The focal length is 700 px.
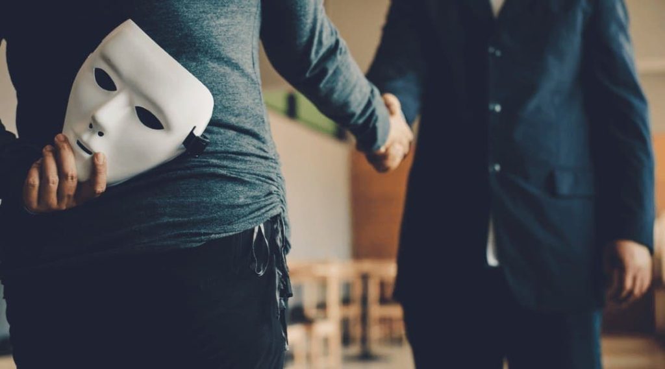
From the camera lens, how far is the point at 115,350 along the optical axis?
2.48ft

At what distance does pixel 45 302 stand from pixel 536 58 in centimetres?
107

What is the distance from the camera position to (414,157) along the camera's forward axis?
154 cm

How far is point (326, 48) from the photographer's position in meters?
0.98

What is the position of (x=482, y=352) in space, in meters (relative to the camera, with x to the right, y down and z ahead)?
(0.29, 0.33, 1.38)

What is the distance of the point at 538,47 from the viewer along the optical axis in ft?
4.75

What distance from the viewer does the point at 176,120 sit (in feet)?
2.47

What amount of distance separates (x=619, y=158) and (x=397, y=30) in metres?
0.57

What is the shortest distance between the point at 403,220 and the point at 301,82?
0.62 m

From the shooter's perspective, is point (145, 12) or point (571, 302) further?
point (571, 302)

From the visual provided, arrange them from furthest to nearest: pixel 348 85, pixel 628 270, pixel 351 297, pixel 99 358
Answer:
1. pixel 351 297
2. pixel 628 270
3. pixel 348 85
4. pixel 99 358

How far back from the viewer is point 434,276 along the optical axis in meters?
1.45

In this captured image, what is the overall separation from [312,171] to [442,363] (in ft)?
22.6

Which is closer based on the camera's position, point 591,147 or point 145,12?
point 145,12

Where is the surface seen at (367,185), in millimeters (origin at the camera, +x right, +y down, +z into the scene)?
(499, 19, 10125)

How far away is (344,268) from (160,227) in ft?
20.5

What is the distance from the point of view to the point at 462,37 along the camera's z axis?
1517mm

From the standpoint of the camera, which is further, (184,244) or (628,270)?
(628,270)

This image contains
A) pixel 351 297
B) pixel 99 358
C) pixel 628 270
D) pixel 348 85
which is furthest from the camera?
pixel 351 297

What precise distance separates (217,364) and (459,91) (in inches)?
35.4

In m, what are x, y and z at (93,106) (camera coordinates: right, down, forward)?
(-0.25, -0.08, 0.74)

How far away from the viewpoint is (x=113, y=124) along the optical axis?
744 mm

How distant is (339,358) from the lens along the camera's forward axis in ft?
22.9
